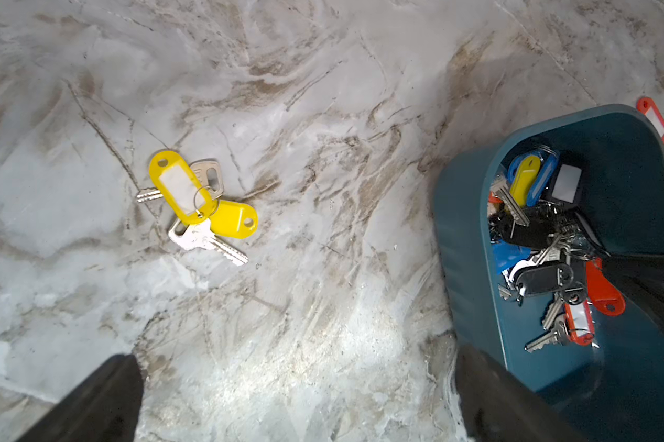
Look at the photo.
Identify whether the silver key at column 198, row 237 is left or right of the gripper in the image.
Left, no doubt.
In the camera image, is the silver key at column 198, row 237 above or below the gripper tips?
The silver key at column 198, row 237 appears above the gripper tips in the camera image.
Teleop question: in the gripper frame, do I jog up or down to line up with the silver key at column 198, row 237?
In the end effector's frame, pointing straight at the silver key at column 198, row 237 requires the gripper to move down.
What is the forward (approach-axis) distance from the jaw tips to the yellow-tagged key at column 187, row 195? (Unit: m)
0.124 m more.
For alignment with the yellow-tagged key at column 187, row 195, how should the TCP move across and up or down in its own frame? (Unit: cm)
You'd move 6.8 cm to the left and 2.2 cm down.
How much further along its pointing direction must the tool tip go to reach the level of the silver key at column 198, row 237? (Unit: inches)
Approx. 4.8 in.
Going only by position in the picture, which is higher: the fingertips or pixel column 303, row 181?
Pixel column 303, row 181 is higher in the picture.
